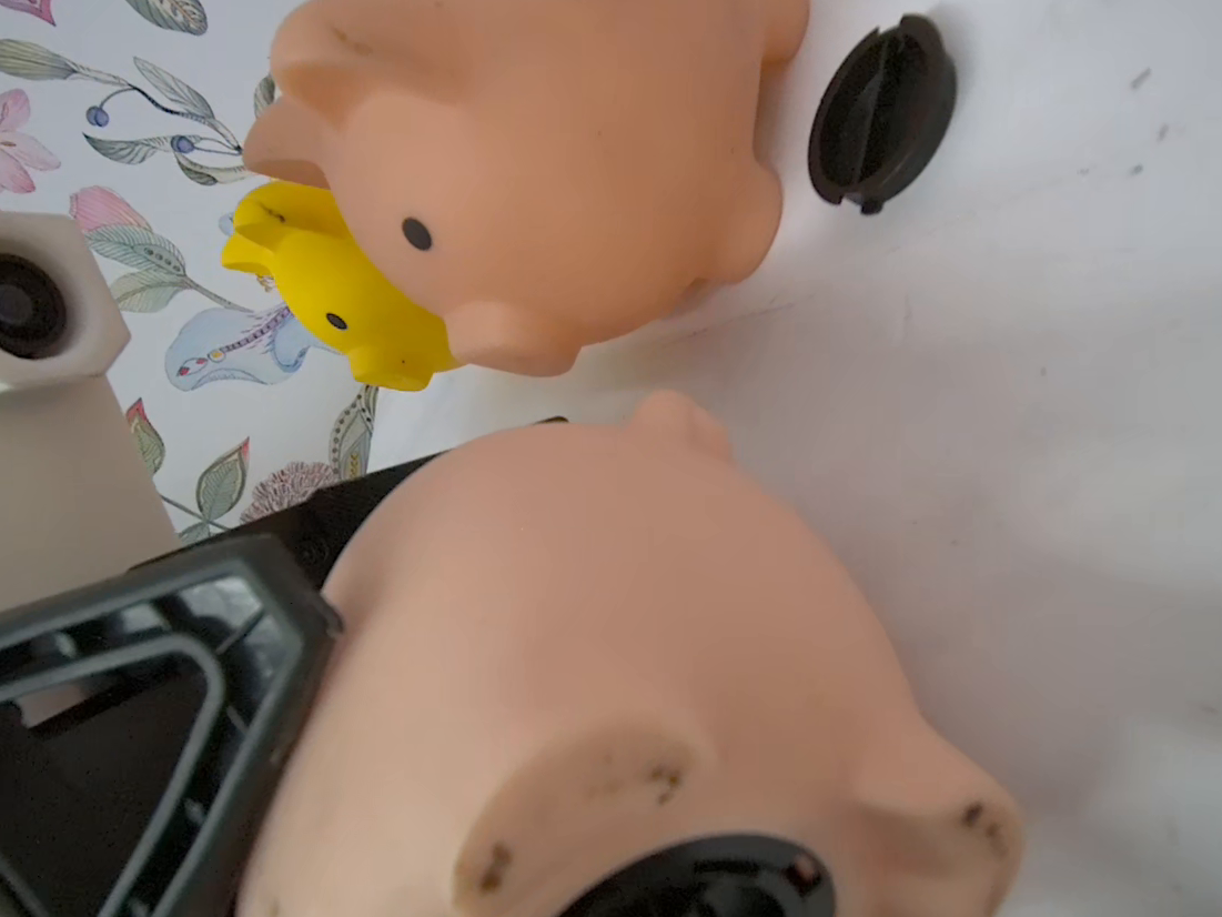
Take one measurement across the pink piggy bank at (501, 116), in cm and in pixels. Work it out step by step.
Real span ≈ 9.6 cm
Opposite edges: (278, 86), (751, 150)
Apparent span = √((751 - 278)² + (150 - 86)²) = 477 px
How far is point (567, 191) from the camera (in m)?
0.145
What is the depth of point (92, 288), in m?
0.152
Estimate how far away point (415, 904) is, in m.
0.071
